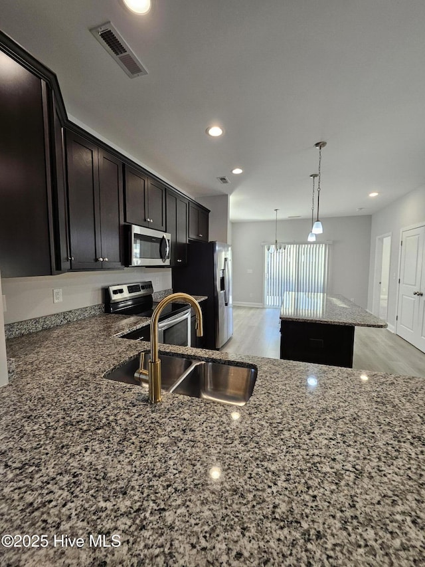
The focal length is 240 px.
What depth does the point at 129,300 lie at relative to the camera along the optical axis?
275cm

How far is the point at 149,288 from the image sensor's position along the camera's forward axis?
317cm

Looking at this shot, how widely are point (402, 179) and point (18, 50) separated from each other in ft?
14.9

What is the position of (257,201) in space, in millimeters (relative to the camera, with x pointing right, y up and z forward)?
(900, 1629, 4766)

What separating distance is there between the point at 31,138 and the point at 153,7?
0.87 metres

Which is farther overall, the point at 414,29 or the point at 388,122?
the point at 388,122

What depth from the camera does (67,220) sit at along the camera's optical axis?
1729mm

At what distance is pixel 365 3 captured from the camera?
3.85 ft

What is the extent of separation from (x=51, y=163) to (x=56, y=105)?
1.38 feet

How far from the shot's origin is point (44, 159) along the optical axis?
1234 mm

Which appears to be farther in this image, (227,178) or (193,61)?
(227,178)

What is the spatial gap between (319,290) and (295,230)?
184 centimetres

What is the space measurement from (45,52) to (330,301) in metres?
3.28

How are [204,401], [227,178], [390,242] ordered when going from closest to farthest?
[204,401] < [227,178] < [390,242]

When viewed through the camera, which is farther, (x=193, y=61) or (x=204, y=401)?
(x=193, y=61)

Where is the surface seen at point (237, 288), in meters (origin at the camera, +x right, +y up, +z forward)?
(0.78, -0.15, 7.56)

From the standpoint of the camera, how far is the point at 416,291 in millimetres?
3977

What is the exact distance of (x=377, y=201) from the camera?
488 centimetres

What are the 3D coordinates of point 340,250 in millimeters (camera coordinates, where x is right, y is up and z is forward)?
(3461, 894, 6488)

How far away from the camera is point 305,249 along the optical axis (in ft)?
22.4

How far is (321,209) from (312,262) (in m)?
1.63

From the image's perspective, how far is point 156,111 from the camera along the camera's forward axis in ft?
6.41

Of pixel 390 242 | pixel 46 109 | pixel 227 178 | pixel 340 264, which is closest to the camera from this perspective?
pixel 46 109
